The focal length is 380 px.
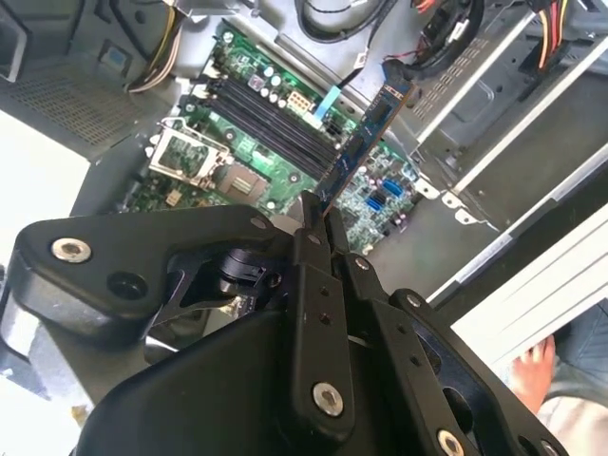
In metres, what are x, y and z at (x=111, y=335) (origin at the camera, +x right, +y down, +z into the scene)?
(-0.034, 0.019, 0.066)

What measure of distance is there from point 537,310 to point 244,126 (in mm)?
447

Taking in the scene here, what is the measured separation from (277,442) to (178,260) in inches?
1.78

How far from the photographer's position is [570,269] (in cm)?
46.0

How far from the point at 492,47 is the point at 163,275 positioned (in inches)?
8.59

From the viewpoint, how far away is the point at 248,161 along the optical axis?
0.37m

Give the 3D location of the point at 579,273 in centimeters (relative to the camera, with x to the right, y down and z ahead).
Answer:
(34.3, 5.7, 46.3)

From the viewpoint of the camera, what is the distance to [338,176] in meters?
0.15

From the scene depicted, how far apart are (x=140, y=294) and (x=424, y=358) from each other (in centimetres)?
6.1

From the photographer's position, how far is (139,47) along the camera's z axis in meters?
0.33

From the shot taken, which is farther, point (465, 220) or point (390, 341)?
point (465, 220)

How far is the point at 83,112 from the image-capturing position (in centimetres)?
26.4

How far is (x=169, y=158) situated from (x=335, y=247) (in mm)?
288

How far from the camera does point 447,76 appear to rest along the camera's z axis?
0.797 ft

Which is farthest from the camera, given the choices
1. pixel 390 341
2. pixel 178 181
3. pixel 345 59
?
pixel 178 181

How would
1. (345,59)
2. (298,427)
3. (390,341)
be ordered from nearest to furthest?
1. (298,427)
2. (390,341)
3. (345,59)

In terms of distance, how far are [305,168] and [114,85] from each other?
18.5 cm

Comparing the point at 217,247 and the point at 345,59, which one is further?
the point at 345,59

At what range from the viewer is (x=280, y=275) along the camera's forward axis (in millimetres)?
111

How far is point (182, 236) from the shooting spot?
0.09 m

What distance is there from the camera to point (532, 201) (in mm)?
250

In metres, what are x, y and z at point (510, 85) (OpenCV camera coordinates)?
(0.191, -0.131, 0.342)

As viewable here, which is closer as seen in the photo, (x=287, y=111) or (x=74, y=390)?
(x=74, y=390)
